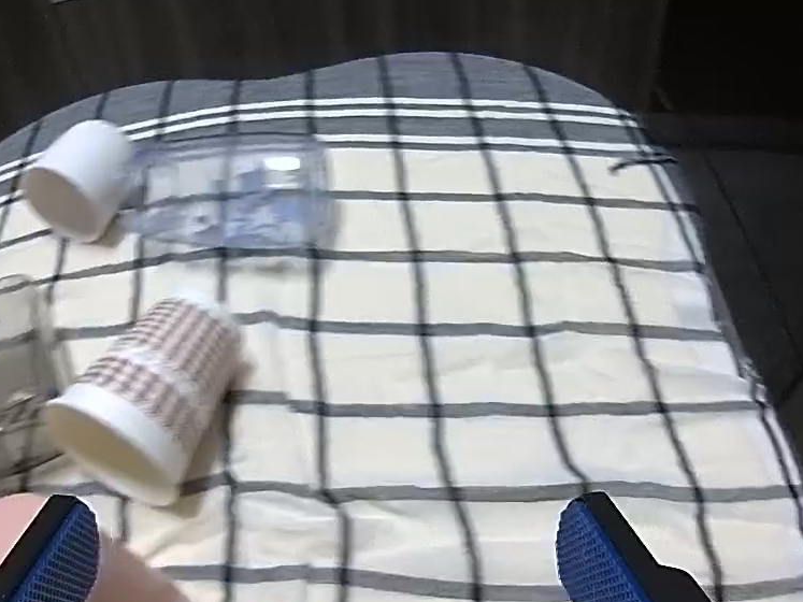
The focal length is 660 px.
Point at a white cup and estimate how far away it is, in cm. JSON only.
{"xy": [75, 184], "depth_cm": 38.9}
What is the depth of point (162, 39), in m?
1.010
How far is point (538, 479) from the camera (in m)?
0.296
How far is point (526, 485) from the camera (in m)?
0.296
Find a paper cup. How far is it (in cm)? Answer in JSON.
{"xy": [134, 417], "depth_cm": 27.3}
